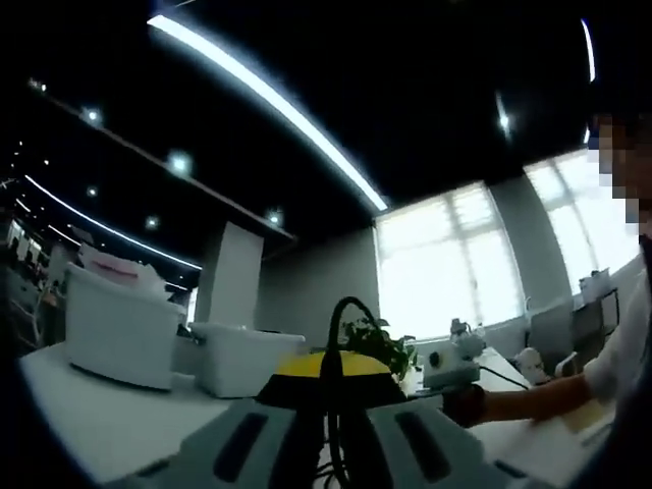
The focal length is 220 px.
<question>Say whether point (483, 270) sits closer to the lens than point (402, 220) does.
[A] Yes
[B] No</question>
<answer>A</answer>
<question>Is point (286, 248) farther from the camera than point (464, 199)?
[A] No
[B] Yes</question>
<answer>B</answer>
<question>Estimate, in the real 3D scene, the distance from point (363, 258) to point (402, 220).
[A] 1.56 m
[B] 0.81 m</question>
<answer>B</answer>
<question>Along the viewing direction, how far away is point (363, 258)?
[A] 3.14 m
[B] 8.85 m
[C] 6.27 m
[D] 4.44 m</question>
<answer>A</answer>
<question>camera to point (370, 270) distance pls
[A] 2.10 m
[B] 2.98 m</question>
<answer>B</answer>
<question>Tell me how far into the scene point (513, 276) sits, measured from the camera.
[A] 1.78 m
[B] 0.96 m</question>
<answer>A</answer>
